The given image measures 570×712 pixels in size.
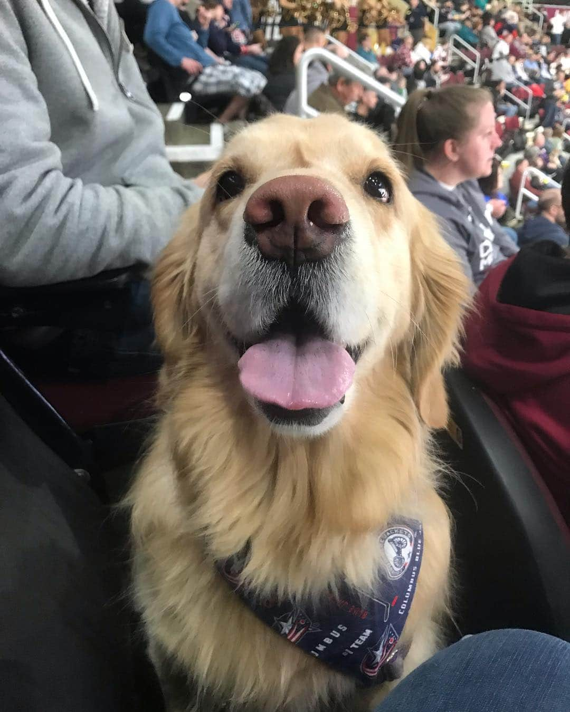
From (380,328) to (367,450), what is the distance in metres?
0.21

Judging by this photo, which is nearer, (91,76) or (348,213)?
(348,213)

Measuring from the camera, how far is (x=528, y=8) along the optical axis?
8.87 ft

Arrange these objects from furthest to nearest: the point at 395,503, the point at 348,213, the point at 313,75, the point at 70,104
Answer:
the point at 313,75
the point at 70,104
the point at 395,503
the point at 348,213

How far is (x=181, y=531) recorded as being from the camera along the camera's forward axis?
85 cm

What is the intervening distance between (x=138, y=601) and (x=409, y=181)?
1.27m

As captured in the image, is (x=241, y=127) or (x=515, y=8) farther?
(x=515, y=8)

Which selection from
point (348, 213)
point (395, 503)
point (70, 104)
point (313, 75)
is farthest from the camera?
point (313, 75)

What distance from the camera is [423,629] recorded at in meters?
0.95

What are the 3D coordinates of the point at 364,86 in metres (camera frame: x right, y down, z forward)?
(0.41, -1.40, 2.47)

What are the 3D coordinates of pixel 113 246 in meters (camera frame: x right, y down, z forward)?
(-0.35, -0.22, 0.97)

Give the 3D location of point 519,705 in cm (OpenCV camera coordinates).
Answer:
(28, 42, 57)

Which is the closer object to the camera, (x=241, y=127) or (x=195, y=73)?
(x=241, y=127)

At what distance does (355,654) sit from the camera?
30.5 inches

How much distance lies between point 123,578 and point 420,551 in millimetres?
698

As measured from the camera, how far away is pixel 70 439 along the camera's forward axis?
1.13 metres

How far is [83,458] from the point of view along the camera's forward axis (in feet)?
3.87

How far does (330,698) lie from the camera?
861 mm

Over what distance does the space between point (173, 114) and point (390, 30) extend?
1328 mm

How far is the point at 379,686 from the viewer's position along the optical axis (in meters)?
0.90

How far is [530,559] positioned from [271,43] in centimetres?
256

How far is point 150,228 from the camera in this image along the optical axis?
1034 millimetres

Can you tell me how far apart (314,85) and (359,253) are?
210 centimetres
